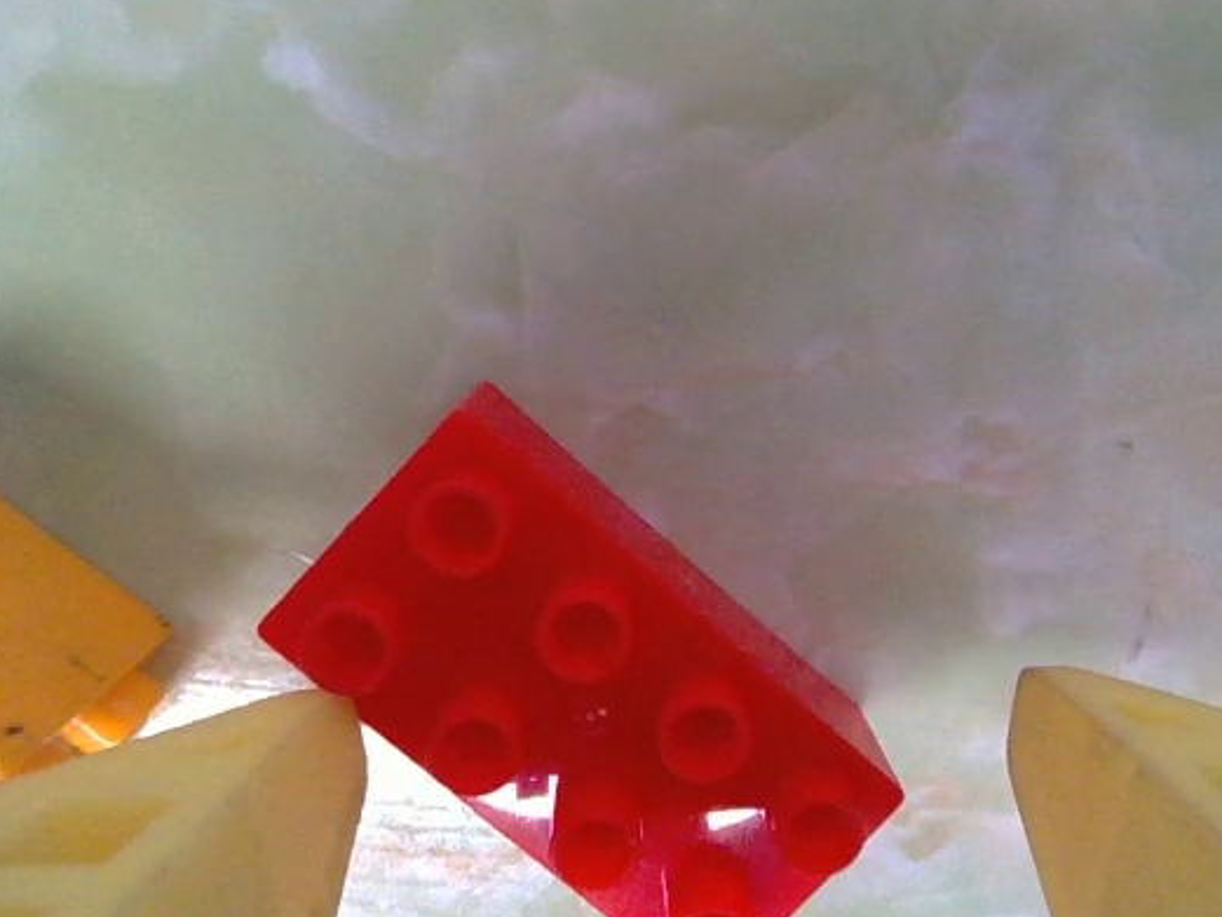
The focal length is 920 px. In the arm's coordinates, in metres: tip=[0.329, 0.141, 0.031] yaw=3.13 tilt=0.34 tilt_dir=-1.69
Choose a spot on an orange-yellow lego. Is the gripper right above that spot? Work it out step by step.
Orange-yellow lego: at (29, 643)
Spot straight below the gripper: (685, 720)
Gap right in the picture ≈ -0.066 m
Gap up in the picture ≈ 0.009 m
Picture right, in the arm's axes = (cos(yaw), sin(yaw)) = (cos(3.13), sin(3.13)) = (-1.000, 0.012)
Picture up, in the arm's axes = (-sin(yaw), cos(yaw)) = (-0.012, -1.000)
Move = gap right × picture right + gap up × picture up = -0.066 × (-1.000, 0.012) + 0.009 × (-0.012, -1.000) = (0.066, -0.010) m
Target = tip + move = (0.329, 0.141) + (0.066, -0.010) = (0.395, 0.131) m
Distance to move = √(0.066² + (-0.010)²) = 0.067 m
Lined up (within 0.02 m)? 0.067 ≥ 0.02, so no
